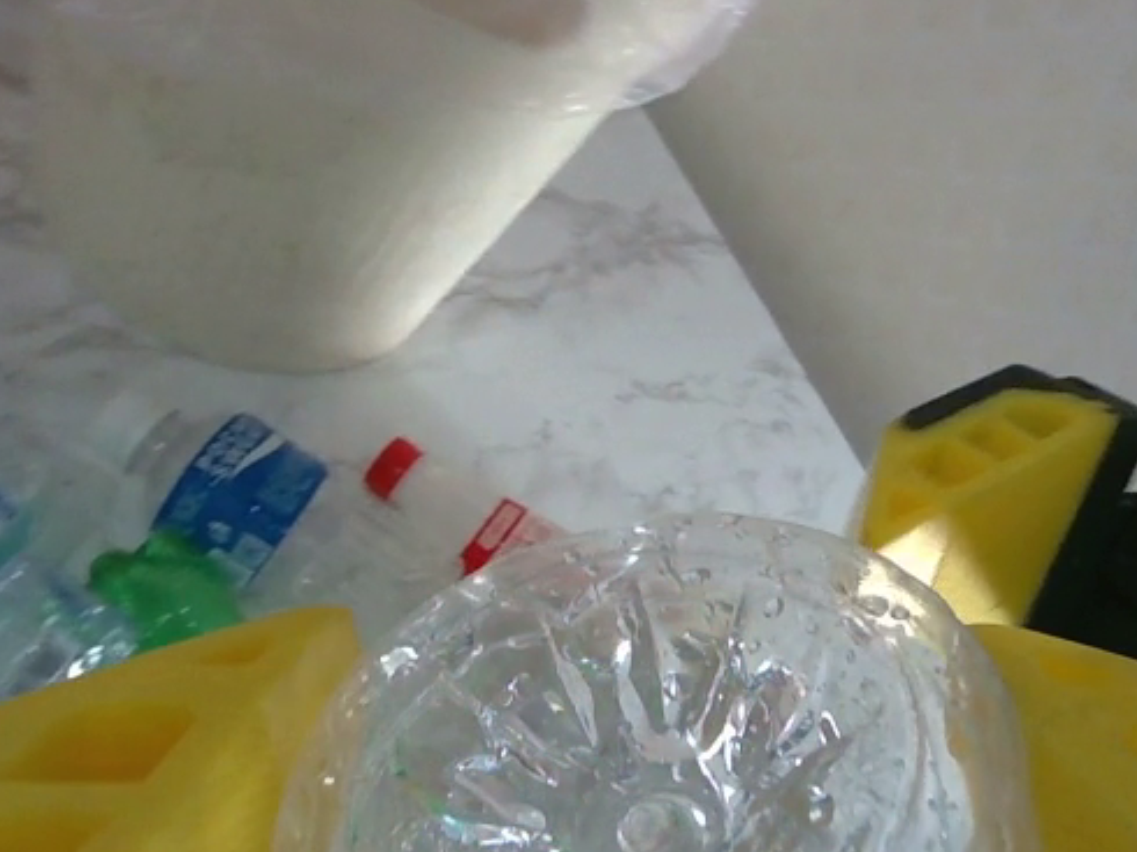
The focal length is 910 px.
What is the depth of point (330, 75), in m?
0.294
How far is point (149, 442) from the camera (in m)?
0.367
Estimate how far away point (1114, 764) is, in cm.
6.7
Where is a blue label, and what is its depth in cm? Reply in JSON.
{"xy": [235, 502], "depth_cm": 35.9}
